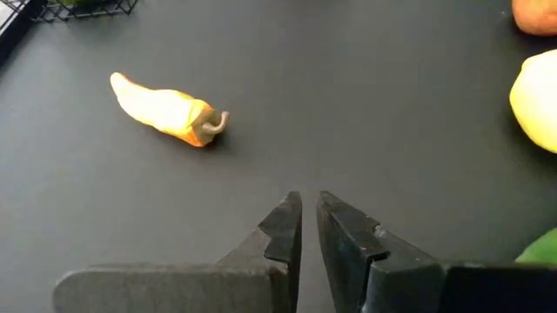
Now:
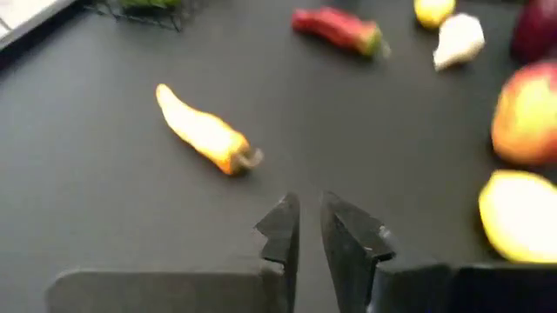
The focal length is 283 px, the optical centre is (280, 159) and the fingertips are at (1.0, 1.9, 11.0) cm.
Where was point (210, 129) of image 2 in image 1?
[169, 105]
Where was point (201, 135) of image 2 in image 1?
[160, 114]
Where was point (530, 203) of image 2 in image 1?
out of view
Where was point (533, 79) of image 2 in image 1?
out of view
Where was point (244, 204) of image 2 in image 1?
[225, 178]
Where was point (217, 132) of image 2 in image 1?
[176, 107]
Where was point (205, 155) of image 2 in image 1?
[168, 132]
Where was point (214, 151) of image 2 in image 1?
[175, 127]
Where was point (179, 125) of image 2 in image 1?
[135, 109]
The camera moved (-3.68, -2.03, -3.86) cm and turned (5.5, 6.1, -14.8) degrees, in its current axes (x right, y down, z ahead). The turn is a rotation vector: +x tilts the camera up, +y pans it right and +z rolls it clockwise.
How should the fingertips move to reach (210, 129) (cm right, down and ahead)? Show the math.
Match in image 1: (169, 105)
Lens distortion: small
With the camera's turn undone = (169, 105) rotated by (-5.5, -6.1, 14.8) degrees = (150, 100)
Parallax in x = 150 - 210 = -60 px
Pixels from centre = 150 - 280 = -130 px
Depth = (focal length × move right - pixels from centre × move ahead) / parallax = (283 × (-3.68) - (-130) × (-3.86)) / (-60) = (-1041.44 - 501.8) / (-60) = -1543.24 / (-60) = 25.7 cm
Right of the camera = (x - centre x) × depth / focal length = (210 - 280) × 25.7 / 283 = -6.4 cm
Down from the camera = (y - centre y) × depth / focal length = (129 - 159) × 25.7 / 283 = -2.7 cm
From the fingertips = (right, down, depth) - fingertips = (-6.4, -2.7, 25.7) - (1.0, 1.9, 11.0) = (-7.4, -4.6, 14.7) cm
Would the fingertips close on that exact spot? no
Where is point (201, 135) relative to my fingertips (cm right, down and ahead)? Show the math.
Match in image 1: (160, 114)
Lens distortion: small
With the camera's turn undone = (160, 114) rotated by (-5.5, -6.1, 14.8) degrees = (138, 106)
Parallax in x = 138 - 201 = -63 px
Pixels from centre = 138 - 280 = -142 px
Depth = (focal length × move right - pixels from centre × move ahead) / parallax = (283 × (-3.68) - (-142) × (-3.86)) / (-63) = (-1041.44 - 548.12) / (-63) = -1589.56 / (-63) = 25.2 cm
Right of the camera = (x - centre x) × depth / focal length = (201 - 280) × 25.2 / 283 = -7.0 cm
Down from the camera = (y - centre y) × depth / focal length = (135 - 159) × 25.2 / 283 = -2.1 cm
From the fingertips = (right, down, depth) - fingertips = (-7.0, -2.1, 25.2) - (1.0, 1.9, 11.0) = (-8.0, -4.0, 14.2) cm
Would the fingertips close on that exact spot? no
